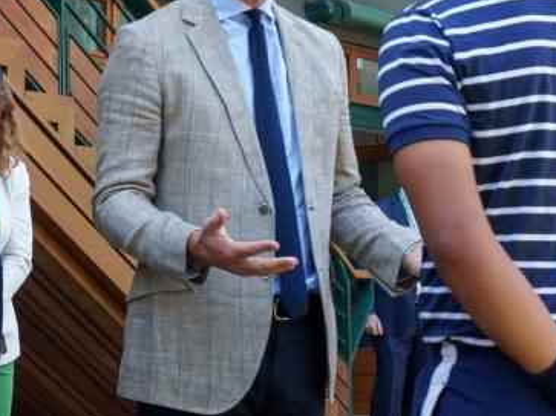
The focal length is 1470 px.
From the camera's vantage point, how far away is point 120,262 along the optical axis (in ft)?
18.3

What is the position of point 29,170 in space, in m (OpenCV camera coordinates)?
(-0.87, -0.13, 5.14)

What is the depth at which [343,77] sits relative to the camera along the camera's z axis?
3380 millimetres

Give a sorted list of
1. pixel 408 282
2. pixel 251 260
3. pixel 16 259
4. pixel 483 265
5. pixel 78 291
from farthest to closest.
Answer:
pixel 78 291, pixel 16 259, pixel 408 282, pixel 251 260, pixel 483 265

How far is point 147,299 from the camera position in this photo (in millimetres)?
3050

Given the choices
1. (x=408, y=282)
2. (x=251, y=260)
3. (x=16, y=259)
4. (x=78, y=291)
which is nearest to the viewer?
(x=251, y=260)

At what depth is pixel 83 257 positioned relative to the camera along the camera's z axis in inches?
215

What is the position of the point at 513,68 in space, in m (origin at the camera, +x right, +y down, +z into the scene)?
(0.30, -0.18, 1.88)

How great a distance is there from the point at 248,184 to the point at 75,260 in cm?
255

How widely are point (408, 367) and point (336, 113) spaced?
16.7 feet

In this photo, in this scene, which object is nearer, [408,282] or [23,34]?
[408,282]

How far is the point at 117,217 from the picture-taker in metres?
2.92

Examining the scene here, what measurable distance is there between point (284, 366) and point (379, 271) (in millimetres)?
289

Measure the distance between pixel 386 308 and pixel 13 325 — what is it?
4.24 m

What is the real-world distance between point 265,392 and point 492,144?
1.25 m

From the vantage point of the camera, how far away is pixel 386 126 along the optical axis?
6.23ft

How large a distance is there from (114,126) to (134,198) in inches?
7.1

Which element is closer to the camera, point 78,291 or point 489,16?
point 489,16

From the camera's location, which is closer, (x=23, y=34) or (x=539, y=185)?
(x=539, y=185)

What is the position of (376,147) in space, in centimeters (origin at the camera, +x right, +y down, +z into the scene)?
(82, -51, 1232)

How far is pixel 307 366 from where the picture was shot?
3099 mm

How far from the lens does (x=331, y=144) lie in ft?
10.6

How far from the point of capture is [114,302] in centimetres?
568
